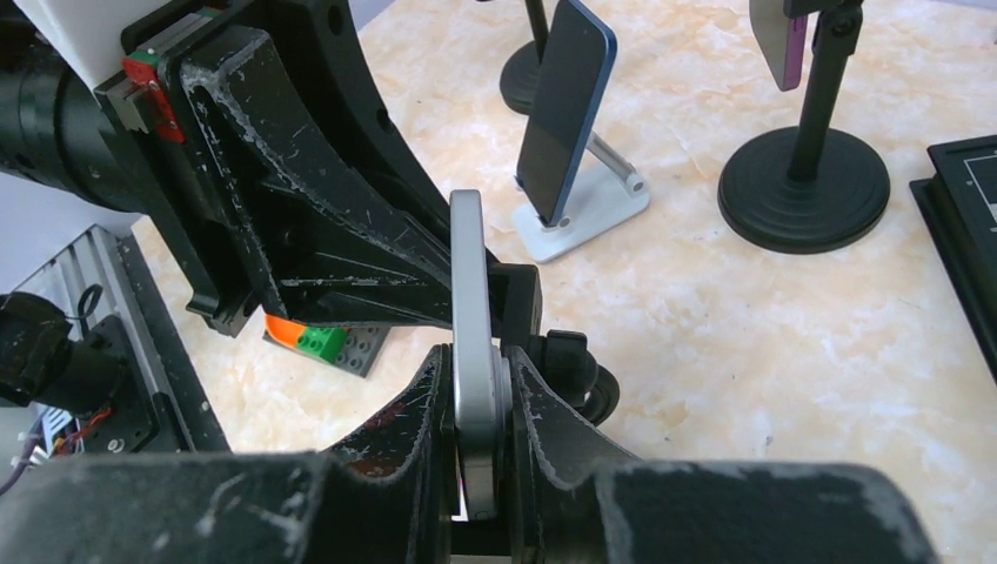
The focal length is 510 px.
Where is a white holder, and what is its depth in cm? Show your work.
Pixel: (607, 199)
Edge pixels: (533, 257), (627, 162)
Span in pixels = sqrt((627 - 533)^2 + (257 - 162)^2) = 134 px
Physical span: about 10.9 cm
Depth = focal length * physical span / span in pixels = 510 * 10.9 / 134 = 41.5 cm
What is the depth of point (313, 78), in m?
0.144
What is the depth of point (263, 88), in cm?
12.0
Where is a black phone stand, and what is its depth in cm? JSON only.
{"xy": [804, 179], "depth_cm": 36.5}
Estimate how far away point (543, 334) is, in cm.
39.9
